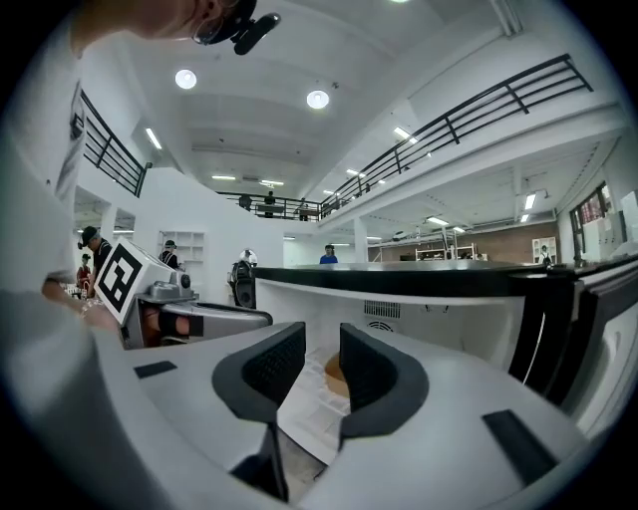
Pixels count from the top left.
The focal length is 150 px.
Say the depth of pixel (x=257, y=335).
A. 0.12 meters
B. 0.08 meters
B.
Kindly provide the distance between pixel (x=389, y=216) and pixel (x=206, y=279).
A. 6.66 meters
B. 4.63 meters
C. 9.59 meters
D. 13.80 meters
B.
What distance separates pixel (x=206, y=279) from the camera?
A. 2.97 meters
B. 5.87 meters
A.
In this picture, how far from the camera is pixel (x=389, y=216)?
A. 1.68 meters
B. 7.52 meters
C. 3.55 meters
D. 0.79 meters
C.
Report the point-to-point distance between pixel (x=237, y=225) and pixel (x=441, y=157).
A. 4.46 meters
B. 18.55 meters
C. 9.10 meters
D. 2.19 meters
A.
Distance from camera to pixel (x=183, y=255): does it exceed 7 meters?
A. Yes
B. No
B.
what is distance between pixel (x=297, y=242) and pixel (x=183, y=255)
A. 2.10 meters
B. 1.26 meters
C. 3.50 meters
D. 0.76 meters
C.
